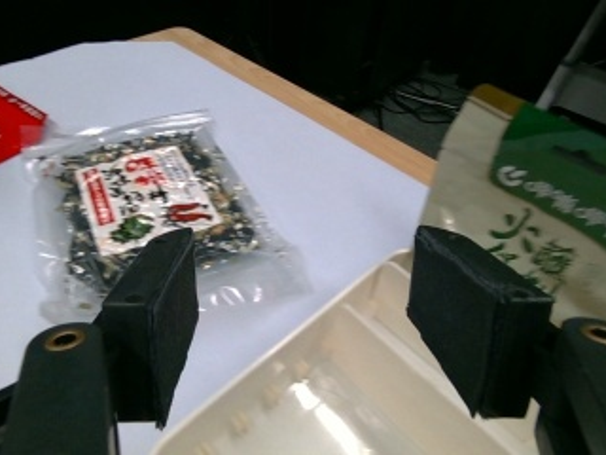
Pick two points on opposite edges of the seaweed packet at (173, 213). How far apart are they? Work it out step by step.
Actual span ≈ 17.8 cm
Opposite edges: (39, 232), (255, 203)
Span in pixels = √((255 − 39)² + (232 − 203)²) = 218 px
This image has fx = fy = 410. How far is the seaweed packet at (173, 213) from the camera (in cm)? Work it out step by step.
Depth = focal length × actual span ÷ span in pixels = 410 × 17.8 ÷ 218 = 33.5 cm
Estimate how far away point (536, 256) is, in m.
0.220
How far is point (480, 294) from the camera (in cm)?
7.2
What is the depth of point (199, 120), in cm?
45.5
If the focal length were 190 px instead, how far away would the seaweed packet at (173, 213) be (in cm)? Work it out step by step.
Depth = focal length × actual span ÷ span in pixels = 190 × 17.8 ÷ 218 = 15.5 cm
